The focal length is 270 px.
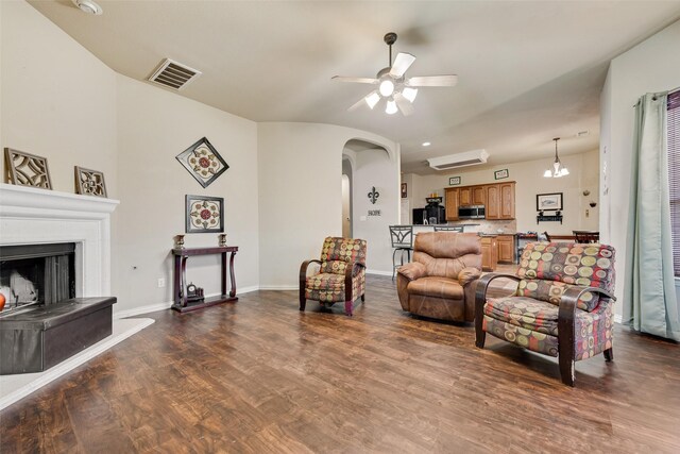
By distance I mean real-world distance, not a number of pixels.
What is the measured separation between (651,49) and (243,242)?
5.39 meters

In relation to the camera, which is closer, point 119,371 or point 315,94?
point 119,371

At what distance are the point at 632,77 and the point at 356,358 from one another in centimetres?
394

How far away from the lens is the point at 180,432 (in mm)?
1408

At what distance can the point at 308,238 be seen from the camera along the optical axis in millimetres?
4754

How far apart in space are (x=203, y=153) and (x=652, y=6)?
4.97 m

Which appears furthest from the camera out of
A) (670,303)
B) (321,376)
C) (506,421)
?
(670,303)

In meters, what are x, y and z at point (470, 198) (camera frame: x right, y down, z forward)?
(3.84, -0.85, 7.98)

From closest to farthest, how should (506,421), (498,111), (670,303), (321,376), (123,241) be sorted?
(506,421) → (321,376) → (670,303) → (123,241) → (498,111)

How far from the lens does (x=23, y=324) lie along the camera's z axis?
188 cm

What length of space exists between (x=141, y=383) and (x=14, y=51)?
2.80 metres

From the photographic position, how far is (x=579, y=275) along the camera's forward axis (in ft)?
7.09

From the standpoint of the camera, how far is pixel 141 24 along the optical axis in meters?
2.42

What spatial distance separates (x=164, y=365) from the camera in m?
2.09

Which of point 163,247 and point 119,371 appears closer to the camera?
point 119,371

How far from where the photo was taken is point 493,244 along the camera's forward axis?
6.25 metres

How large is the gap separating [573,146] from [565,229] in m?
2.08

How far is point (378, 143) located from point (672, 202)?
13.3ft

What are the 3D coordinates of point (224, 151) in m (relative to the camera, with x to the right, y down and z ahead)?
(-1.81, -1.18, 4.24)

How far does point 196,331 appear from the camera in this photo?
279cm

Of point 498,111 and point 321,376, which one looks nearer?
point 321,376

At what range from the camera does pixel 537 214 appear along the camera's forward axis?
7.21m

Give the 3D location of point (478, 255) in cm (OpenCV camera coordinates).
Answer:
(164, 34, 321)
